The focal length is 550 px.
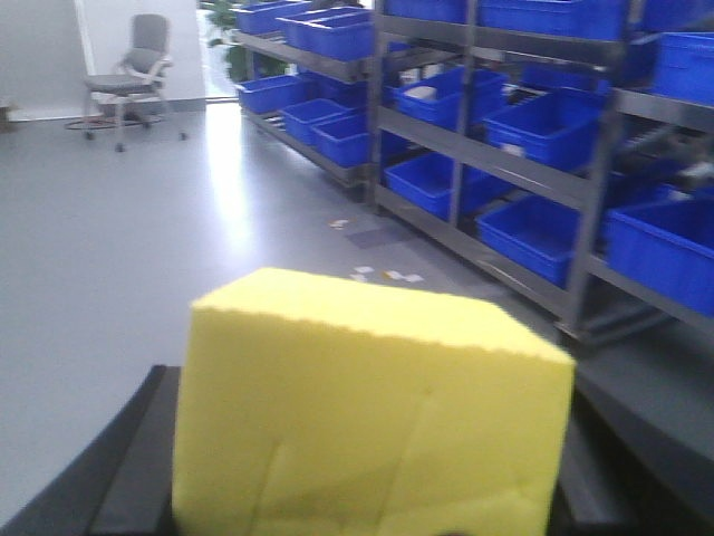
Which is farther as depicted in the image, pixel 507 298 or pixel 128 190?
pixel 128 190

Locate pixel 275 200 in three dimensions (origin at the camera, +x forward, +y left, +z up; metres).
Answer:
(3.037, 0.446, 0.270)

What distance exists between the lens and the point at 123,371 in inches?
67.91

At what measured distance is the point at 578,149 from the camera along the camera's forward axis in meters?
1.860

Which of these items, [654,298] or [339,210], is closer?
[654,298]

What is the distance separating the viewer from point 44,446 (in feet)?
4.754

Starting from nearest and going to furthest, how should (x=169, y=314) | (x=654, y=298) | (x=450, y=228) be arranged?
(x=654, y=298) → (x=169, y=314) → (x=450, y=228)

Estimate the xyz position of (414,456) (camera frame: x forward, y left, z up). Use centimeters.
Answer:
(7.9, -0.8, -2.9)

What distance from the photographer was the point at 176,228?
2680mm

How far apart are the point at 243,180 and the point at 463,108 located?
1596 millimetres

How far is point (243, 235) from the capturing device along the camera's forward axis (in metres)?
2.633

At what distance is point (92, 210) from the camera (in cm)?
285.3

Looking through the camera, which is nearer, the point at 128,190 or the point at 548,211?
the point at 548,211

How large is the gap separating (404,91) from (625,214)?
1.229 meters

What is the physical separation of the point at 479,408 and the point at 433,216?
94.47 inches

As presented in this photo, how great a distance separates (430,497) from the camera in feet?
0.262

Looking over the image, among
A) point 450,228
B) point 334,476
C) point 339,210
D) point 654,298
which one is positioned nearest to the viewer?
point 334,476

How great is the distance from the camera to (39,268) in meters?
2.296

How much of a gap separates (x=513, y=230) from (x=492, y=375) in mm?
2247

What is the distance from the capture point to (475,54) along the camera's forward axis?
2057mm

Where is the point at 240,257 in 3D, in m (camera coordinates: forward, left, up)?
(2.420, 0.507, -0.034)

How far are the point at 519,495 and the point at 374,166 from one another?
2742mm

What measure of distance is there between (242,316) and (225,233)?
2.638 metres
